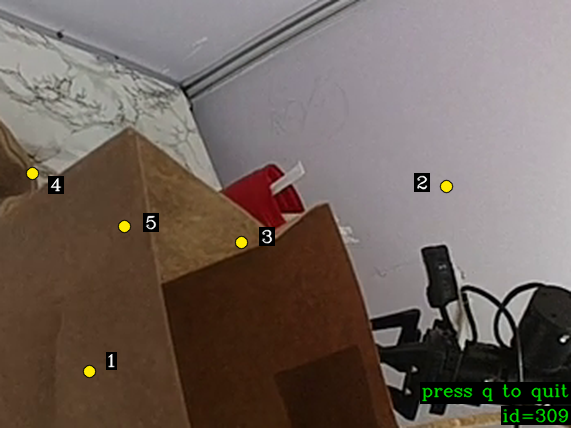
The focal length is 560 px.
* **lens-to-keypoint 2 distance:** 86.9 cm.
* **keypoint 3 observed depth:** 19.7 cm.
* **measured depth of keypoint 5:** 12.3 cm.
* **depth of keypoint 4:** 45.2 cm.
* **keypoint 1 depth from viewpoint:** 11.6 cm.
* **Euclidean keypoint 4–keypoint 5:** 37.9 cm.
